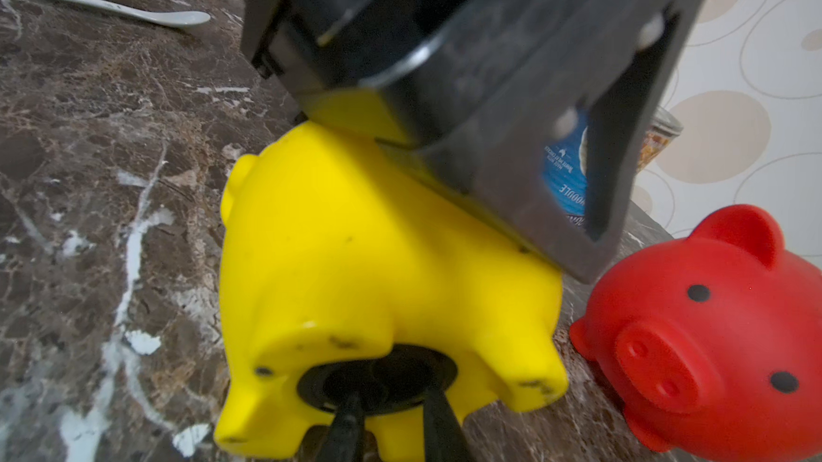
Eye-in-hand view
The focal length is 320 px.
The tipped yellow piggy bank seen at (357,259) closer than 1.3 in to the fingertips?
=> No
